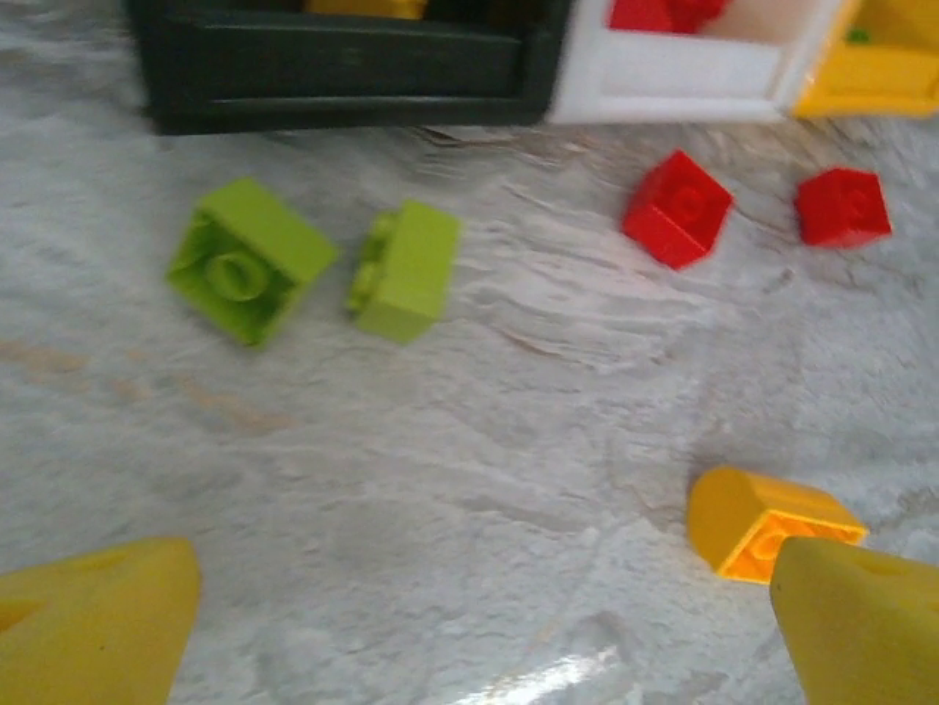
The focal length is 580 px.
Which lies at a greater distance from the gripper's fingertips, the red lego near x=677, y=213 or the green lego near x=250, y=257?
The red lego
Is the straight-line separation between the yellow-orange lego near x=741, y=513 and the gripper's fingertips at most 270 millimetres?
Yes
